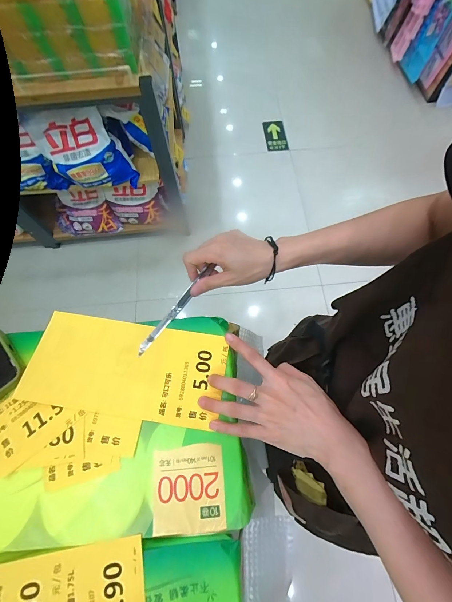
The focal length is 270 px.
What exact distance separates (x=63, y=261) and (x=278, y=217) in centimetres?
149.0

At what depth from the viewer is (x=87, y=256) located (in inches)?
61.88

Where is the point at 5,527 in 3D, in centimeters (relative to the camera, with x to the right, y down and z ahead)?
(-21.4, 22.0, 25.9)

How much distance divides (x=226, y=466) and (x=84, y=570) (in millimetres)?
155

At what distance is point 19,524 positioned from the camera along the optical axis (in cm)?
25.9

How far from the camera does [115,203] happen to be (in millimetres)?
1364

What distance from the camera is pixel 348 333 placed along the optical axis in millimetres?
288

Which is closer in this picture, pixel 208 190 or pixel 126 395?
pixel 126 395

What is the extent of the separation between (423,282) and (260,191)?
1.946 metres

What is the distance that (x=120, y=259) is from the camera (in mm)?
1601

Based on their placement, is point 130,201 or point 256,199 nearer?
point 130,201

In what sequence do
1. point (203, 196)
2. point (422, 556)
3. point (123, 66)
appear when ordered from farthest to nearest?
point (203, 196)
point (123, 66)
point (422, 556)

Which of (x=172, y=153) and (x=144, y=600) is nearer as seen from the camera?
(x=144, y=600)

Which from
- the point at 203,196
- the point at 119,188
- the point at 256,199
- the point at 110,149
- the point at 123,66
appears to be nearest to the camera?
the point at 123,66

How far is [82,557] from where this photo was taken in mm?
253

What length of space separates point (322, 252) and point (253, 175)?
1.830 metres

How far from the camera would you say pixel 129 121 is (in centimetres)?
108.0

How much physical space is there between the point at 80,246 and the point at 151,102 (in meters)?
0.965

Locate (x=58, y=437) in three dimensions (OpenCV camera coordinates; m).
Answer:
(-0.178, 0.145, 0.283)

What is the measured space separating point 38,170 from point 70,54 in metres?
0.485

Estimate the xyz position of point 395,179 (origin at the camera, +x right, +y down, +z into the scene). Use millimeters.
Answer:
(1163, -831, 1830)

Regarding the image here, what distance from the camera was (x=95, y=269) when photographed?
1583mm

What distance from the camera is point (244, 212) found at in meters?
2.040
